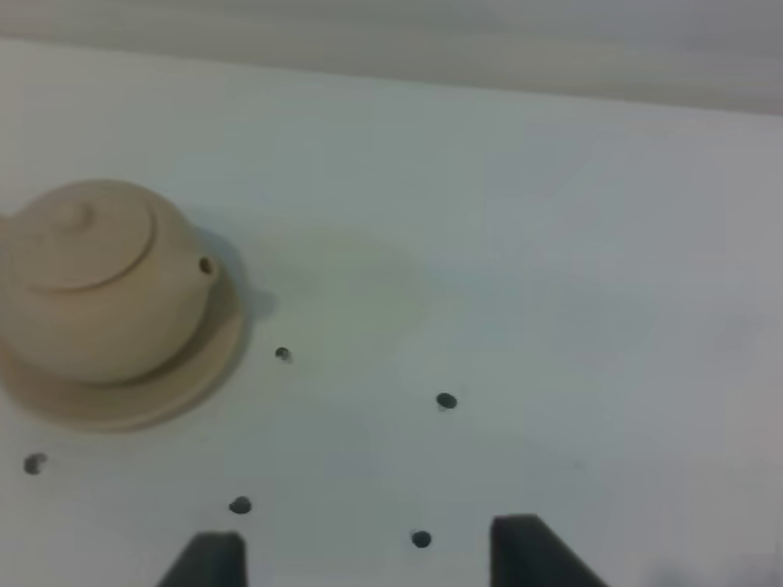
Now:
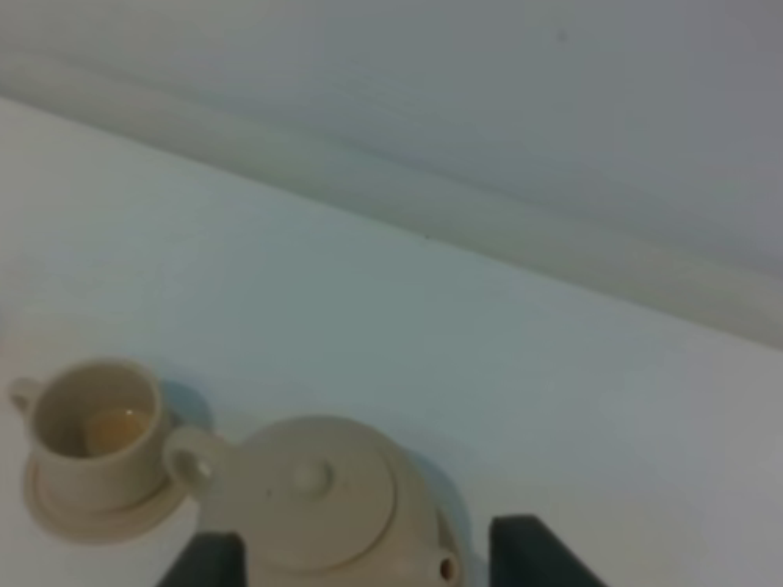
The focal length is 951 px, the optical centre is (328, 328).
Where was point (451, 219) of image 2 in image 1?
[205, 46]
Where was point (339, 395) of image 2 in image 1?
hidden
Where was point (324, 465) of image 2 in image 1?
[85, 207]
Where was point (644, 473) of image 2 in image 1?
[385, 206]
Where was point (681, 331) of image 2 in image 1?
[408, 95]
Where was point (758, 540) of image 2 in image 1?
[480, 235]
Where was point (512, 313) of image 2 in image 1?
[264, 107]
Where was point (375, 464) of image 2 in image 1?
[132, 203]
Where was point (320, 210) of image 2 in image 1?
[79, 53]
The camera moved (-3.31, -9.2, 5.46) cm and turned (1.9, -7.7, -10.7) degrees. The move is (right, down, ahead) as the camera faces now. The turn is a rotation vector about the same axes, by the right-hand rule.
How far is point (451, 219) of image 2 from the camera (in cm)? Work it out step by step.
In image 1: (205, 46)
Lens distortion: small
Corrected for the turn = (205, 46) rotated by (-1.9, 7.7, 10.7) degrees = (384, 75)
Disparity in y = 75 - 219 = -144 px
Pixels from centre = 75 - 328 = -253 px
Depth = (focal length * move down - pixels from centre * move ahead) / disparity = (951 * (-9.2) - (-253) * 5.46) / (-144) = (-8749.2 - (-1381.38)) / (-144) = -7367.82 / (-144) = 51.2 cm
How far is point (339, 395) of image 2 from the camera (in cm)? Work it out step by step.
In image 1: hidden, so can't triangulate
Estimated depth: about 43.2 cm
